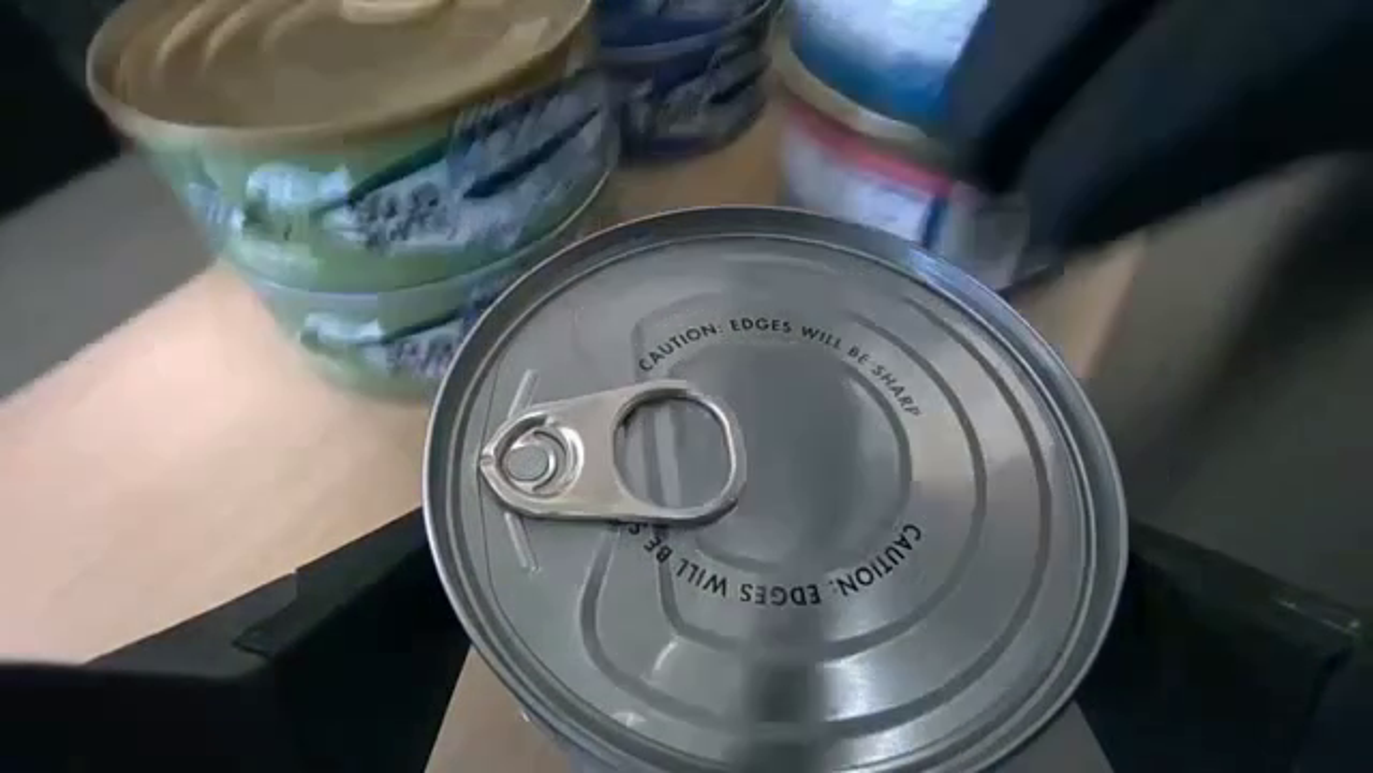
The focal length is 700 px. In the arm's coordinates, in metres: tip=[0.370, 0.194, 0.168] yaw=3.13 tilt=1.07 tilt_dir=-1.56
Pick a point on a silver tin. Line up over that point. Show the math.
Silver tin: pixel (775, 484)
Where the gripper would land: (756, 514)
Offset right in the image ≈ 0.002 m
Offset up in the image ≈ -0.008 m (measured parallel to the ground, though from here the point appears above the landing spot)
Image right, in the arm's axes = (cos(yaw), sin(yaw)) = (cos(3.13), sin(3.13)) = (-1.000, 0.012)
Image up, in the arm's axes = (-sin(yaw), cos(yaw)) = (-0.012, -1.000)
Move = offset right × image right + offset up × image up = 0.002 × (-1.000, 0.012) + (-0.008) × (-0.012, -1.000) = (-0.002, 0.008) m
Target = tip + move = (0.370, 0.194) + (-0.002, 0.008) = (0.368, 0.202) m
Distance to move = √((-0.002)² + 0.008²) = 0.008 m
Lined up already (within 0.02 m)? 0.008 < 0.02, so yes
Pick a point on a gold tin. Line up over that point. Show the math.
Gold tin: pixel (352, 97)
Where the gripper would land: (756, 514)
Offset right in the image ≈ -0.062 m
Offset up in the image ≈ 0.049 m
Image right, in the arm's axes = (cos(yaw), sin(yaw)) = (cos(3.13), sin(3.13)) = (-1.000, 0.012)
Image up, in the arm's axes = (-sin(yaw), cos(yaw)) = (-0.012, -1.000)
Move = offset right × image right + offset up × image up = -0.062 × (-1.000, 0.012) + 0.049 × (-0.012, -1.000) = (0.061, -0.050) m
Target = tip + move = (0.370, 0.194) + (0.061, -0.050) = (0.431, 0.144) m
Distance to move = √(0.061² + (-0.050)²) = 0.079 m
Lined up already (within 0.02 m)? 0.079 ≥ 0.02, so no
